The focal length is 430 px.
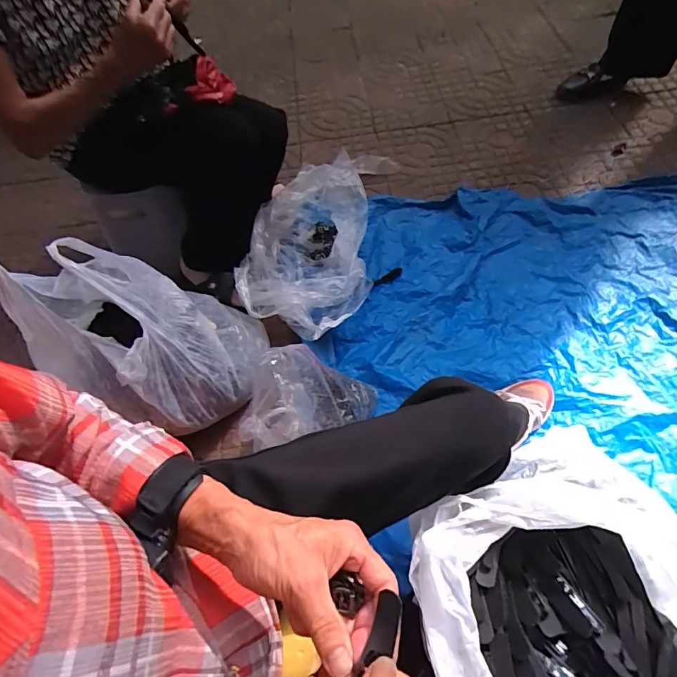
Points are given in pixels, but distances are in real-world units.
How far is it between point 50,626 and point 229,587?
206 mm

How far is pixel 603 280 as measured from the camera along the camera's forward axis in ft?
3.293

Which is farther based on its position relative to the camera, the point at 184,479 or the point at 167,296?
the point at 167,296

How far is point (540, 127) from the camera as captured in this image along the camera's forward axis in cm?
134.4

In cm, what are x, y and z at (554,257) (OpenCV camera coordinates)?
(53.9, -20.3, 104.4)

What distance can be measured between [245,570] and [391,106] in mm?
1509

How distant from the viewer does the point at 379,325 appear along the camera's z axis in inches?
39.05

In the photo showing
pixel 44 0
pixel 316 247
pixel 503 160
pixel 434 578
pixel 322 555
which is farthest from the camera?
pixel 503 160

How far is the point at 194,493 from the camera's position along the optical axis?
1.028 ft

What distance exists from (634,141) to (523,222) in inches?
20.23

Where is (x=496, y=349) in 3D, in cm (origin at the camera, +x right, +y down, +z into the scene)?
(35.1, 2.5, 93.3)

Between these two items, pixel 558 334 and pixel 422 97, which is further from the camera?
pixel 422 97

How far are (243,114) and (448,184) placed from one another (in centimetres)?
65.2

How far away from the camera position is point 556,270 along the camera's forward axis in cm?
102.5

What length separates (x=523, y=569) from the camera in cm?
43.2

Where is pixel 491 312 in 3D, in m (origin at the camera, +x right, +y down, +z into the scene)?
(0.358, -0.061, 0.989)

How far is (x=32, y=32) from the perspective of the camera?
0.709m

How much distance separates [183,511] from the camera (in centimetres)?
30.8

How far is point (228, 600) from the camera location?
353 mm

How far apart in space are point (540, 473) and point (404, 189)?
1002 millimetres

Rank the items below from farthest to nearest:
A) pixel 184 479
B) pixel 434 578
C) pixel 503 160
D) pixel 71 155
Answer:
pixel 503 160 > pixel 71 155 > pixel 434 578 > pixel 184 479

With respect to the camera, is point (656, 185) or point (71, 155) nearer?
point (71, 155)

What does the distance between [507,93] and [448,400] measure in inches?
56.91
